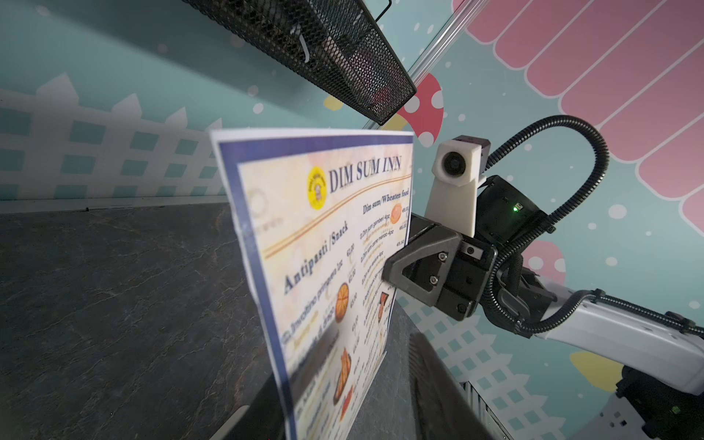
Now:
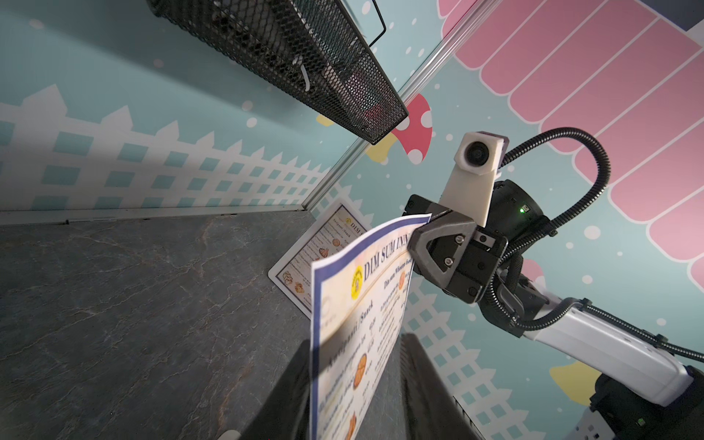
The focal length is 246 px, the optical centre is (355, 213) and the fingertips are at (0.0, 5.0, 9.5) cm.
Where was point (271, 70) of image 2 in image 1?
[268, 41]
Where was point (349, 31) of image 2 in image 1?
[354, 5]
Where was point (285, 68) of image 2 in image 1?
[283, 38]
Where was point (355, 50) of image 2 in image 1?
[361, 26]
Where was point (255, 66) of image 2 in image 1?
[252, 37]
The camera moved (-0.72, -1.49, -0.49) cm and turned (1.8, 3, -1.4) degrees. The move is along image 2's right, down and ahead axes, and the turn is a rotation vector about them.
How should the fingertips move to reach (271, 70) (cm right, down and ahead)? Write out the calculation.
Same point in image 1: (268, 41)
Lens distortion: small
Without the rotation = (268, 41) rotated by (-1.8, -3, 1.4) degrees = (259, 47)
Shift in y = 47 − 70 = -23 px
Pixels from centre = 47 − 213 = -166 px
Depth = (focal length × move down − pixels from centre × move ahead) ÷ shift = (246 × (-1.49) − (-166) × (-0.49)) ÷ (-23) = (-366.54 − 81.34) ÷ (-23) = -447.88 ÷ (-23) = 19.5 cm
Right of the camera ≈ -6.7 cm
Down from the camera ≈ -10.7 cm
From the fingertips = (right, down, depth) − fingertips = (-6.7, -10.7, 19.5) − (0.0, 5.0, 9.5) = (-6.7, -15.7, 10.0) cm
Between the fingers? no
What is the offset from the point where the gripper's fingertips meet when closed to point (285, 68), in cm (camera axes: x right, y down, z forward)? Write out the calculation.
Same point in image 1: (283, 38)
Lens distortion: small, but non-square pixels can throw off triangulation
Estimated depth ≈ 21.4 cm
Right of the camera ≈ -6.1 cm
Down from the camera ≈ -11.9 cm
From the fingertips = (right, down, depth) − fingertips = (-6.1, -11.9, 21.4) − (0.0, 5.0, 9.5) = (-6.1, -16.9, 11.9) cm
Between the fingers? no
